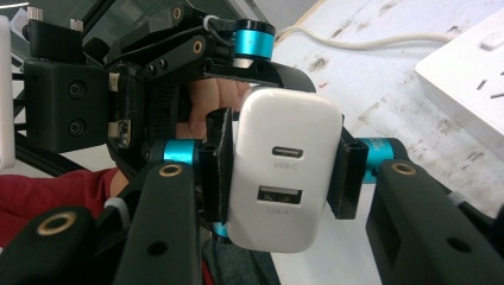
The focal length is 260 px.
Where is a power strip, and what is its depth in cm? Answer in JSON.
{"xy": [460, 71], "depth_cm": 17.2}
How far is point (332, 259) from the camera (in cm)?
18.5
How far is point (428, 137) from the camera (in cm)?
19.1
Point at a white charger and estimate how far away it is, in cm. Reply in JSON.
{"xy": [291, 120], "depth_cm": 8.8}
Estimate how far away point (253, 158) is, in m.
0.09
